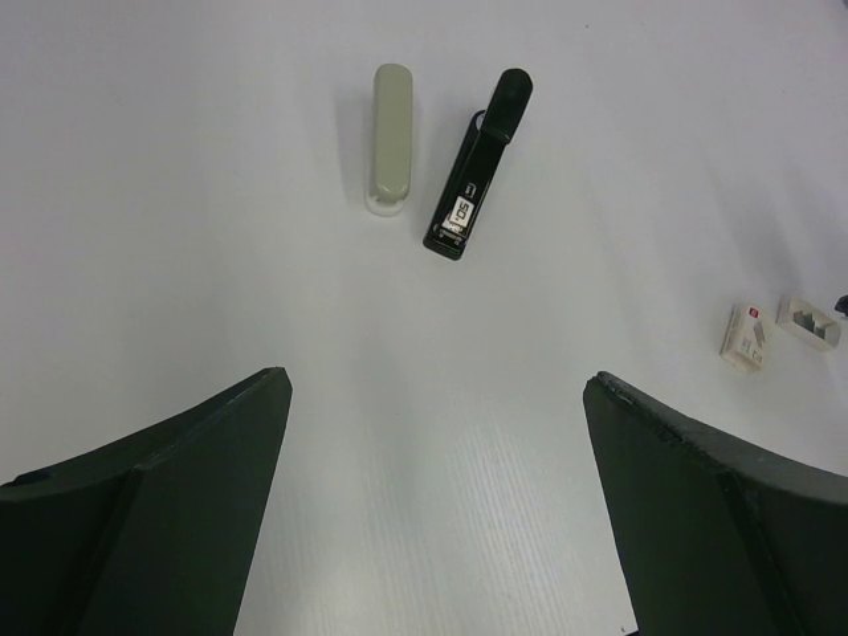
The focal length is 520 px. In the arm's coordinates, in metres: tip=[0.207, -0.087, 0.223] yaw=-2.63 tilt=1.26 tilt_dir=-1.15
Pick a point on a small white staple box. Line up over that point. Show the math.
Small white staple box: pixel (746, 338)
Spot straight below the gripper: (350, 463)
Offset right in the image ≈ 0.328 m
Offset up in the image ≈ 0.110 m
Image right, in the arm's axes = (cos(yaw), sin(yaw)) = (cos(-2.63), sin(-2.63)) = (-0.872, -0.490)
Image up, in the arm's axes = (-sin(yaw), cos(yaw)) = (0.490, -0.872)
Move = offset right · image right + offset up · image up = 0.328 · (-0.872, -0.490) + 0.110 · (0.490, -0.872) = (-0.232, -0.257) m
New position = tip + move = (0.207, -0.087) + (-0.232, -0.257) = (-0.025, -0.344) m
Distance to move = √((-0.232)² + (-0.257)²) = 0.346 m
Already lined up (within 0.02 m)? 0.346 ≥ 0.02, so no
